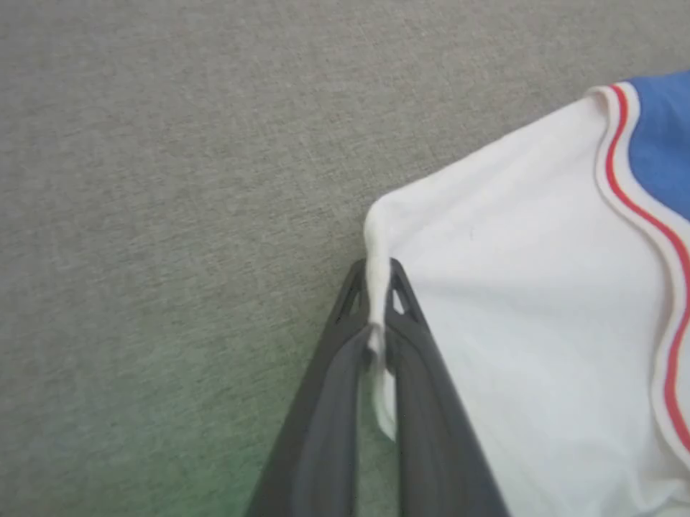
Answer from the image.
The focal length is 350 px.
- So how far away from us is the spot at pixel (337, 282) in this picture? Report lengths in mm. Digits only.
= 108
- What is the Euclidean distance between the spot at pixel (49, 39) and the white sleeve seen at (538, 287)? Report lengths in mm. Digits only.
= 193
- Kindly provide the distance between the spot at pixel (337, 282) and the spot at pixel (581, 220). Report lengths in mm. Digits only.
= 90
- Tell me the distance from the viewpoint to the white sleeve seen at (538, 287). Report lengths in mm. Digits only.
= 109
